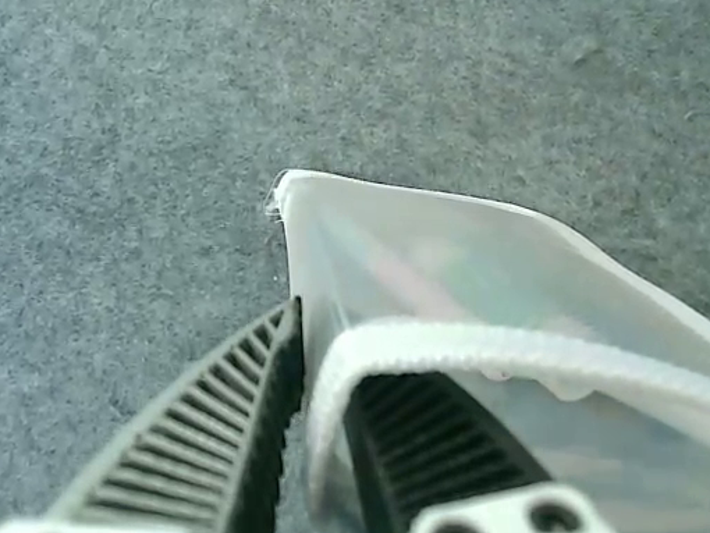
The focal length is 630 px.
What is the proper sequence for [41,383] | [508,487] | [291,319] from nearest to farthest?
[508,487] < [291,319] < [41,383]

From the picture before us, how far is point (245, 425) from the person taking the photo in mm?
100

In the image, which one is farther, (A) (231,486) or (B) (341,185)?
(B) (341,185)

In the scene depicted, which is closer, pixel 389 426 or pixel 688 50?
pixel 389 426

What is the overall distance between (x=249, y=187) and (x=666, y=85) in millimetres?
192

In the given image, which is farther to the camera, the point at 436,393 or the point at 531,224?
the point at 531,224

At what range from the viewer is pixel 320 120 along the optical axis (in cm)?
27.4

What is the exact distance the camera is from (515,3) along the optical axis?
0.936ft

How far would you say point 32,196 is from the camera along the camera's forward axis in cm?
26.4

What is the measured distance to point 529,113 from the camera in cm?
27.6

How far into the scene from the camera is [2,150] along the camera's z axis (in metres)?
0.267

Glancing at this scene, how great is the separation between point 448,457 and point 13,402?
21.7 centimetres

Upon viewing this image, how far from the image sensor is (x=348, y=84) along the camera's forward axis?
27.7 centimetres

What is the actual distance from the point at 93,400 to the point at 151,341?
0.030 m

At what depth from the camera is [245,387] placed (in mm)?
108

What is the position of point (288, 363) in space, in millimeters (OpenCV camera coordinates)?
(-12, 18, 120)

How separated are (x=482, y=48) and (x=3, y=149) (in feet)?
0.692

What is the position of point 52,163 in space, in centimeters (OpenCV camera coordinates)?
(-12.6, -4.3, 26.7)

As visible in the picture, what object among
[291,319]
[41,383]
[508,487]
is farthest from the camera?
[41,383]

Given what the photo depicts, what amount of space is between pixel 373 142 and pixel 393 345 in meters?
0.177

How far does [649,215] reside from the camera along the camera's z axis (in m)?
0.270

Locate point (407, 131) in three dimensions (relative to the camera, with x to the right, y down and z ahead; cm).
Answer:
(2.3, -5.9, 27.4)

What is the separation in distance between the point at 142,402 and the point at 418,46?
19.2cm
